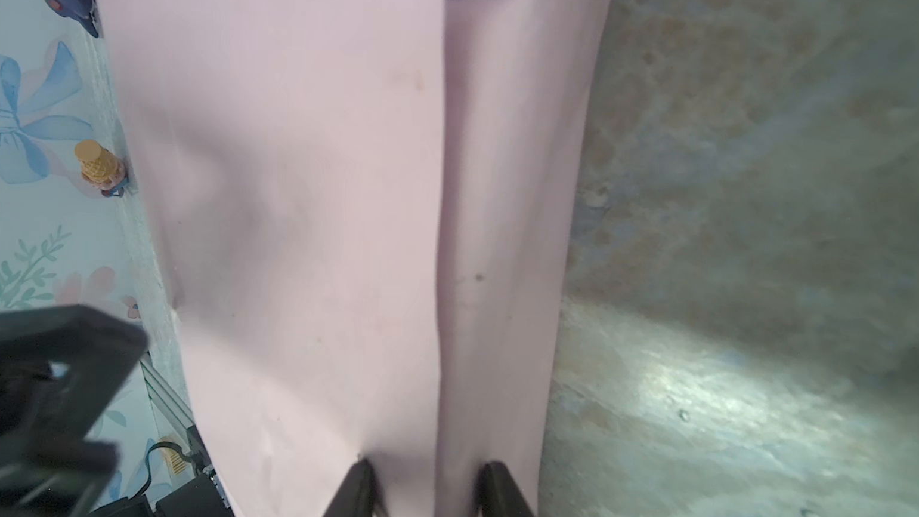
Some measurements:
How much lateral travel brings the tool tip in line with the wrapping paper at [353, 119]? Reply in plain English. 13 mm left to line up with the wrapping paper at [353, 119].
Vertically, in the tool's frame, how far is it from the tool tip's line to the wrapping paper at [353, 119]? Answer in a sentence. The wrapping paper at [353, 119] is 78 mm up.
